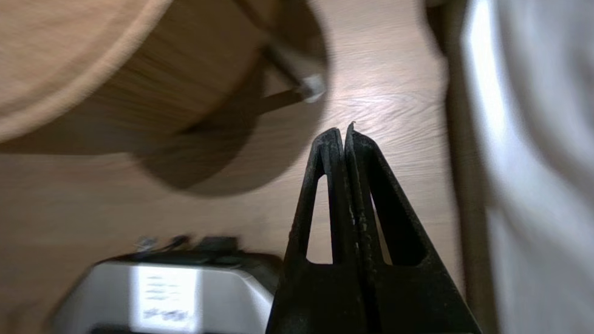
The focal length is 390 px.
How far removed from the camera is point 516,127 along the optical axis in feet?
1.15

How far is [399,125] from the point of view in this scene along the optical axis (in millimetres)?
764

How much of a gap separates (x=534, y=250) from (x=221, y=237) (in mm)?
628

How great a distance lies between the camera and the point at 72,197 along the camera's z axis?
91.2 cm

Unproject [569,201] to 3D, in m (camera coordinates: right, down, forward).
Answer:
(0.189, 0.024, 0.269)

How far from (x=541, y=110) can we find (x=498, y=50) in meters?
0.11

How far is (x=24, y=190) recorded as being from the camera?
36.81 inches

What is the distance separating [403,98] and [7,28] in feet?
2.14

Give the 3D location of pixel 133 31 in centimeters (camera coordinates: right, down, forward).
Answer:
(-9.3, -7.6, 21.9)

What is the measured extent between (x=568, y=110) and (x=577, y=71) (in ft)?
0.09

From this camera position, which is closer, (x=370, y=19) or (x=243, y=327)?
(x=243, y=327)

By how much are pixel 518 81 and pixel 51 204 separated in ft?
3.23

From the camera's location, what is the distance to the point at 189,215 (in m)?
0.85

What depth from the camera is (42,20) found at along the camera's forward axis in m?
0.23

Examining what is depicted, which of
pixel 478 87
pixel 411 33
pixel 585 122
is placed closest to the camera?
pixel 585 122

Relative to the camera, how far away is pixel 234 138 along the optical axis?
83.1 cm

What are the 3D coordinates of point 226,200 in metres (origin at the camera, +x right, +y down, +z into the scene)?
(-0.150, 0.070, 0.833)

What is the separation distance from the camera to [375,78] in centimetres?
77.4

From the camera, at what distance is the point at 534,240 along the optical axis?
0.33 metres

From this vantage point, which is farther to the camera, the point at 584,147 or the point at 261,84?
the point at 261,84

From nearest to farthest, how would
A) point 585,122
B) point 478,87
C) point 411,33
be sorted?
point 585,122 → point 478,87 → point 411,33

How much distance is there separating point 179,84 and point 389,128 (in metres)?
0.54

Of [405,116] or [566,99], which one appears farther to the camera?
[405,116]
